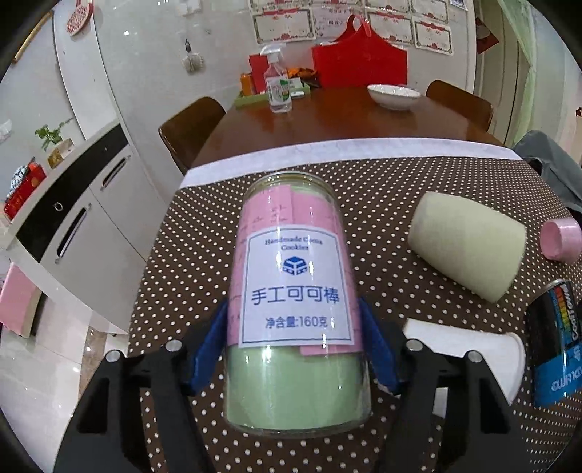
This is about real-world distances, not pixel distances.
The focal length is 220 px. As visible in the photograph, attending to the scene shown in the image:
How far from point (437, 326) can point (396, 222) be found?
14.7cm

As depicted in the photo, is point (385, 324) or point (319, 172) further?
point (319, 172)

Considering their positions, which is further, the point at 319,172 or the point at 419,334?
the point at 319,172

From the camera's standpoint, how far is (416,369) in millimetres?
57

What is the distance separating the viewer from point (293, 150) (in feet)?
1.23

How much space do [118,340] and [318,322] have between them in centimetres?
139.5

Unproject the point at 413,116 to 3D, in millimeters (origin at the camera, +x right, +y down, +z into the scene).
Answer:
(331, -349, 475)

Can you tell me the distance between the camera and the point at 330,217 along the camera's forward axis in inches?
4.44

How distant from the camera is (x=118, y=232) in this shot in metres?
0.87

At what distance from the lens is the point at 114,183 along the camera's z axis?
2.804 ft

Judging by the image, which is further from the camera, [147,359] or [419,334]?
[419,334]

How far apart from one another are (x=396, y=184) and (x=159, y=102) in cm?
121.8

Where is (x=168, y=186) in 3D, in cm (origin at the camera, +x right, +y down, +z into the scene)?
(-79.4, -36.4, 124.7)

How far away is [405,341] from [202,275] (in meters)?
0.21

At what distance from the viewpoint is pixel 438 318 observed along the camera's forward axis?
0.519 feet

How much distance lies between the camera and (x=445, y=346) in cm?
9.7

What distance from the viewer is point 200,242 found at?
0.841 ft

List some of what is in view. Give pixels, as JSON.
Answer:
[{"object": "clear jar", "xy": [294, 302]}]
